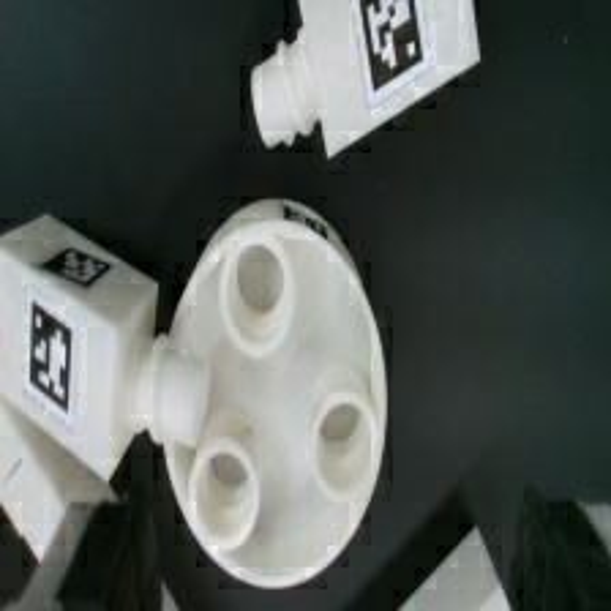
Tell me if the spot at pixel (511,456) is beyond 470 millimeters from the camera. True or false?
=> False
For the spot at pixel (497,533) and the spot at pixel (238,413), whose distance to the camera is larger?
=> The spot at pixel (497,533)
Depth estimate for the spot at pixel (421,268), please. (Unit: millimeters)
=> 216 millimeters
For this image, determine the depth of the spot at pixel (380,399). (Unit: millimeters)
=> 193 millimeters
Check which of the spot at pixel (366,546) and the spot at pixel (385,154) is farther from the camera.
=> The spot at pixel (366,546)
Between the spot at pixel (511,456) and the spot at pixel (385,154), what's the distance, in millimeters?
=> 119 millimeters
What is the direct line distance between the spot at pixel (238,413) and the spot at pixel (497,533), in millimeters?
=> 152 millimeters
